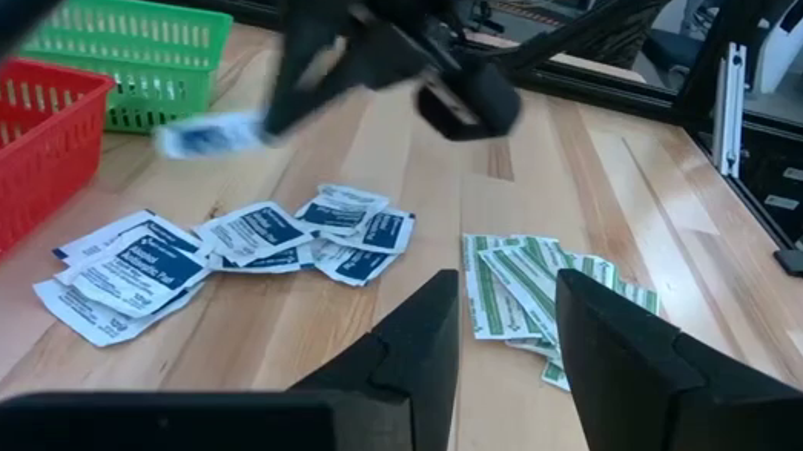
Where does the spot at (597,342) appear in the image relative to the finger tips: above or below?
Below.
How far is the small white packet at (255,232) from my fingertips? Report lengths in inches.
8.3in.
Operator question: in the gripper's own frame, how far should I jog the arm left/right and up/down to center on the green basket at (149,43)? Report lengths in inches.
10.1in left; 1.8in up.
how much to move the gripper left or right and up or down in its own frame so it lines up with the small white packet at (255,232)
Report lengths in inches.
5.0in left; 2.0in down.
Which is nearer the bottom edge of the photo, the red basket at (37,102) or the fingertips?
The fingertips.
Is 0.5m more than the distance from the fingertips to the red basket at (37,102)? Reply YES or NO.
YES.
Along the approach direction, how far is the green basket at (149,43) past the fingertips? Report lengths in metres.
0.304m.
